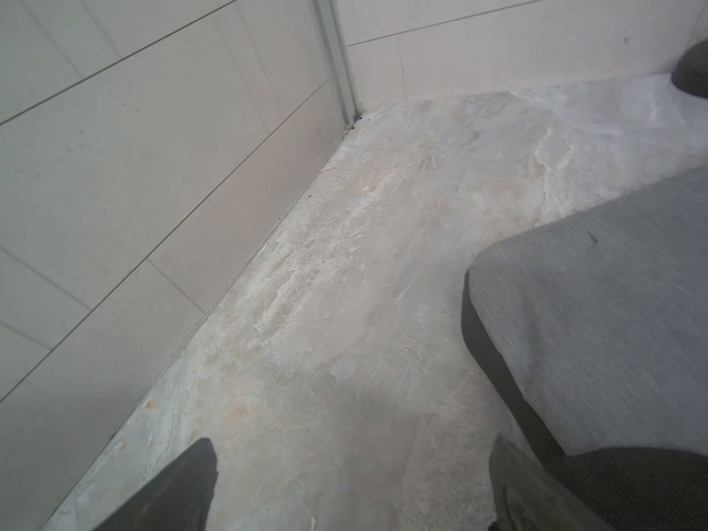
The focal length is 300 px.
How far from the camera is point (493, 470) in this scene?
0.293ft

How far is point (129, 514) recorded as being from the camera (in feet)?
0.20

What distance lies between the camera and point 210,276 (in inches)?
12.66

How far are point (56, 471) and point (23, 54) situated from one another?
279 mm

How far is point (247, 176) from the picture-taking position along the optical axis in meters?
0.35

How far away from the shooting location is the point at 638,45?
30.8cm

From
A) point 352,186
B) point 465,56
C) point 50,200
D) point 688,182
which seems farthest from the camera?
point 465,56

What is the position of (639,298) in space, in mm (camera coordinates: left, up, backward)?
(-146, -16, -150)

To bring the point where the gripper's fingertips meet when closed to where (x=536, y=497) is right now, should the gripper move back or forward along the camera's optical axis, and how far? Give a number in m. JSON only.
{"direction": "back", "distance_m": 0.026}

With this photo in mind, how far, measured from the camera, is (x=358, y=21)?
426mm

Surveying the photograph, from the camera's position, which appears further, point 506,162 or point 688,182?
point 506,162

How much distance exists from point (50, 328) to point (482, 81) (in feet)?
1.67

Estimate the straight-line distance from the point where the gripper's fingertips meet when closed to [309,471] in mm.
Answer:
91

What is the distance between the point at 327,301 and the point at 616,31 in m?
0.40

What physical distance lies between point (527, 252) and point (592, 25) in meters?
0.29

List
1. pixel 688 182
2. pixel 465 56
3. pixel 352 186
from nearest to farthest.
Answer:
pixel 688 182 < pixel 352 186 < pixel 465 56

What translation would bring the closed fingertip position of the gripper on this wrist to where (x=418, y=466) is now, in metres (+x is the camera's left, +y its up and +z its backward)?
(-0.032, -0.043, -0.054)

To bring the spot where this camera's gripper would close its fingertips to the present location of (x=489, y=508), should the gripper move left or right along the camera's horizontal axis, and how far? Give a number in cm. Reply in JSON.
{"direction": "right", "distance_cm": 6.0}

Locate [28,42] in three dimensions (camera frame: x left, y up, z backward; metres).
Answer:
(0.211, 0.136, -0.198)

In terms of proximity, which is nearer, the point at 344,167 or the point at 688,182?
the point at 688,182

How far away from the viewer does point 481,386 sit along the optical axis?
16.3 centimetres

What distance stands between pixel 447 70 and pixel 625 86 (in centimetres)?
19.9

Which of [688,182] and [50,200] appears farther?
[50,200]

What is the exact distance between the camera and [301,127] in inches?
16.26

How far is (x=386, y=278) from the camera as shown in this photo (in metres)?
0.23

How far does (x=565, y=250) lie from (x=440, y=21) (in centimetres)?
34.2

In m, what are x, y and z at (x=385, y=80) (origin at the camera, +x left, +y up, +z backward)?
(-0.049, 0.265, -0.461)
